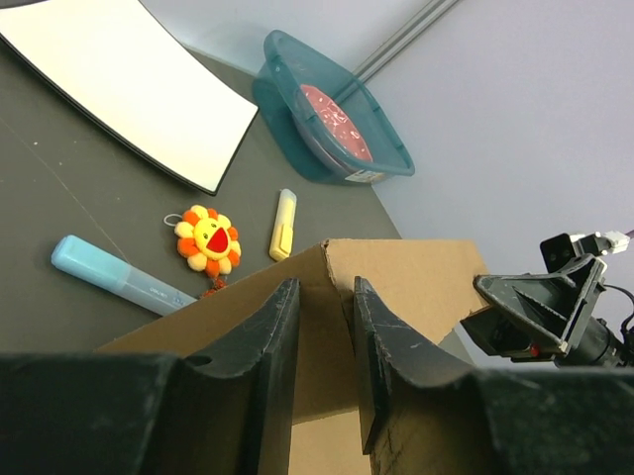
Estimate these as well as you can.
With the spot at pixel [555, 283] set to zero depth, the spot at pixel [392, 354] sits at -26.7 centimetres.
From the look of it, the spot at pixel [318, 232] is 52.7 centimetres from the camera.
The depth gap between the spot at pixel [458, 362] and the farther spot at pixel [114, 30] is 31.6 centimetres.
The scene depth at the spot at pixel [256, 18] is 57.4 centimetres.
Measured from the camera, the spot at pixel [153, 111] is 37.2 centimetres away.
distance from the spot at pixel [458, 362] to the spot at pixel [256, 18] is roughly 62.4 centimetres
